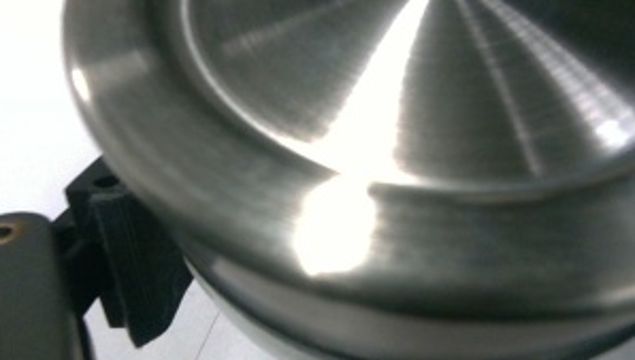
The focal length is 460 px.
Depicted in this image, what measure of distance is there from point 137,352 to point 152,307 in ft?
0.435

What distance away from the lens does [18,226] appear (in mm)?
80

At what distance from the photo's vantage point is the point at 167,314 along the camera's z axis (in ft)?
0.298

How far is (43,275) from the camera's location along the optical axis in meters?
0.070

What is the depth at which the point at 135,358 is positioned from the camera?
0.661ft

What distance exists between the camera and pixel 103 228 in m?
0.081

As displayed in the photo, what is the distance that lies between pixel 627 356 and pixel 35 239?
0.214 metres

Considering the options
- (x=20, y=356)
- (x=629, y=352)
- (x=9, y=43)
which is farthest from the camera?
(x=9, y=43)

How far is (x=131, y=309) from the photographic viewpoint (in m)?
0.086

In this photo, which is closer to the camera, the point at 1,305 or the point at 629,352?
the point at 1,305

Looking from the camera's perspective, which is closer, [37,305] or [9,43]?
[37,305]

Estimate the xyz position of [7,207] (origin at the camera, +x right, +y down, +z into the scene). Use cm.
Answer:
(-14.8, 1.3, 24.0)

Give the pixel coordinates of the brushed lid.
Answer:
(452, 50)

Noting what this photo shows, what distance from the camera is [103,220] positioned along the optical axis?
80 millimetres

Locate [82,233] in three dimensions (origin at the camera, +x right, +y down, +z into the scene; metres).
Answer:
(-0.040, 0.009, 0.085)

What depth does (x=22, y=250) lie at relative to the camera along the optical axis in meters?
0.075

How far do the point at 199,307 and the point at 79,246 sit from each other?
134 mm

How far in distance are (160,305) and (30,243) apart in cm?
2.4
